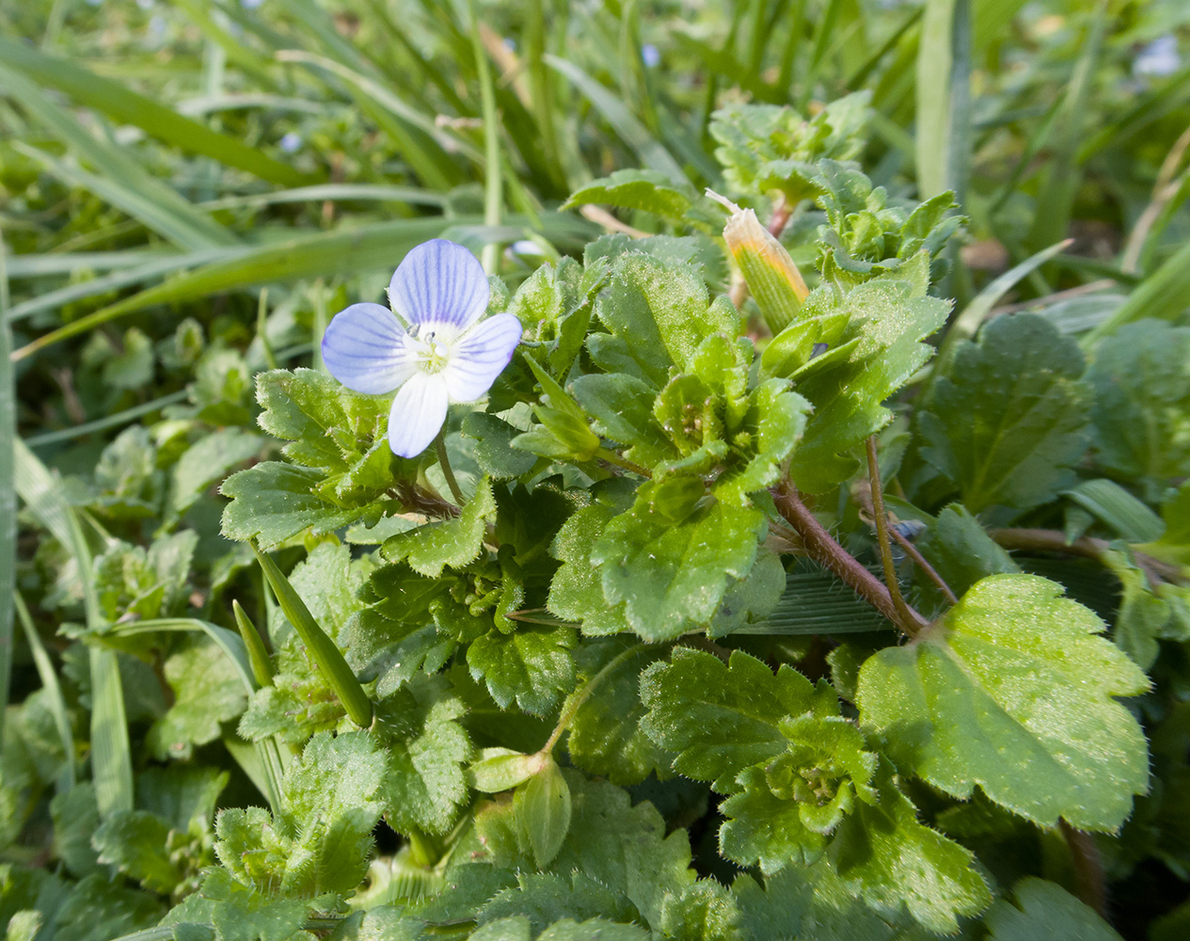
### I need the width of the veronica persica flower located at x=422, y=342.
11 mm.

### How wide must the gripper open to fit around the rosette of leaves located at x=676, y=458?
19 mm.

### How wide is the scalloped green leaf located at x=1014, y=706 from the gripper's point of view?
15 mm.

